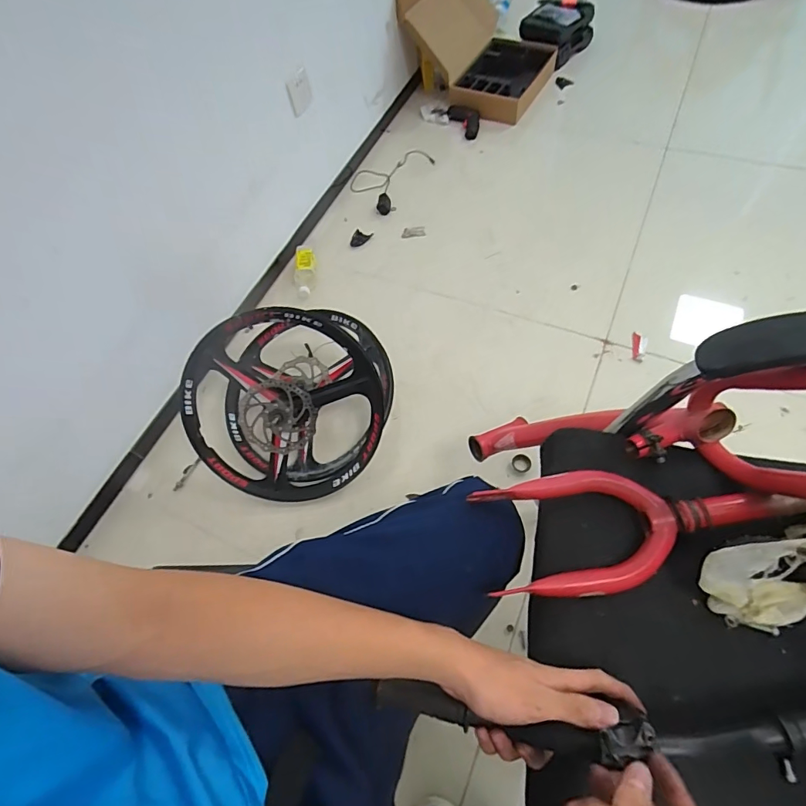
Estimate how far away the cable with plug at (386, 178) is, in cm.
152.7
